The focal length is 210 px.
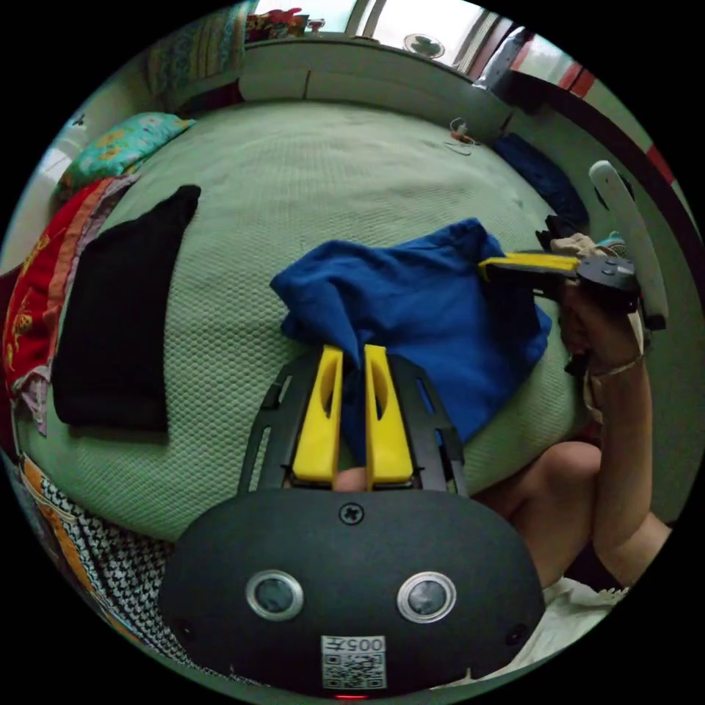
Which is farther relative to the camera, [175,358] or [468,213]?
[468,213]

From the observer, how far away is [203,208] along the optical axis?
20.0 cm

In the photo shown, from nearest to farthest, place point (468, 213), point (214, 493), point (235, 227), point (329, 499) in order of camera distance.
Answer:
point (329, 499), point (214, 493), point (235, 227), point (468, 213)

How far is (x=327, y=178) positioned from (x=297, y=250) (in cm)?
17.6

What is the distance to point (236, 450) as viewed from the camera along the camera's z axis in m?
0.160

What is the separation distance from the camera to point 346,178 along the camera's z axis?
26.4 centimetres

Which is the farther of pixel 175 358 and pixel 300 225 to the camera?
pixel 300 225

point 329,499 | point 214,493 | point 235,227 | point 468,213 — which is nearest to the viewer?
point 329,499

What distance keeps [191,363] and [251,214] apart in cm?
20.0

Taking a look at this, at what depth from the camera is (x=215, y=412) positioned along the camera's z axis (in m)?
0.164

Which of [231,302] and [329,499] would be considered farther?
[231,302]

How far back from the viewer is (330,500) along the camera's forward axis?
49 mm

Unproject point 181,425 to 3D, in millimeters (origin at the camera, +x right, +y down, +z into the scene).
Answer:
(-173, 67, 154)

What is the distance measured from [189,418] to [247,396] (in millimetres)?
69

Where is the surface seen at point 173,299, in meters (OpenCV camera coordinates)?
(-0.200, -0.064, 0.168)

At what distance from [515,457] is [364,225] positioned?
1.256 ft

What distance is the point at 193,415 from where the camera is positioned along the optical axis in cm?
15.9

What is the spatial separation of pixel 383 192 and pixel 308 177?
0.407 feet

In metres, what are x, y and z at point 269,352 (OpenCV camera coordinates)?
(-0.080, -0.005, 0.182)

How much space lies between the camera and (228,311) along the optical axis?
0.592ft

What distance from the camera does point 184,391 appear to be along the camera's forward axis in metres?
0.160

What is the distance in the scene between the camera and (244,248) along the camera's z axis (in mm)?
197

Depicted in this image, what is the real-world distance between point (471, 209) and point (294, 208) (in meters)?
0.344
